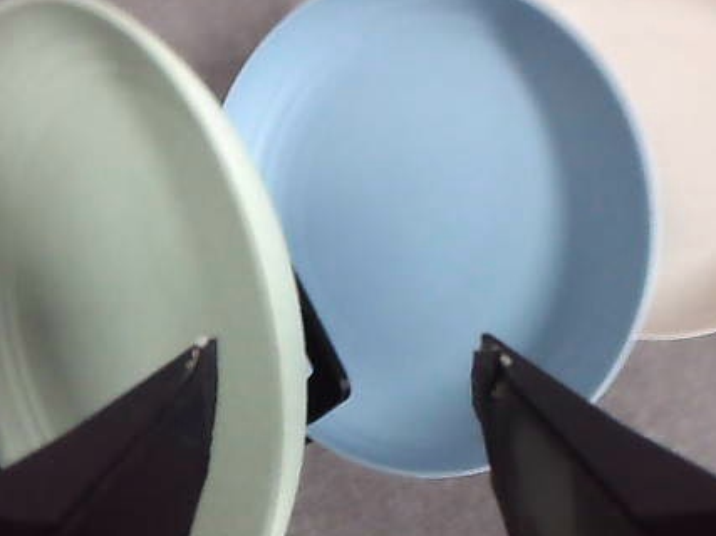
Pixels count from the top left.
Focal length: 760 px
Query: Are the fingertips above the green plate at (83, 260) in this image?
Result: no
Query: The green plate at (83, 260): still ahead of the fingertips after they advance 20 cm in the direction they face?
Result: no
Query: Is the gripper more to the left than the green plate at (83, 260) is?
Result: no
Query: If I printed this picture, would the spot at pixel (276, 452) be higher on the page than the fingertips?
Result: no
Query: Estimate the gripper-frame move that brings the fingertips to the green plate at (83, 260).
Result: left by 8.8 cm; down by 3.3 cm; forward by 11.6 cm
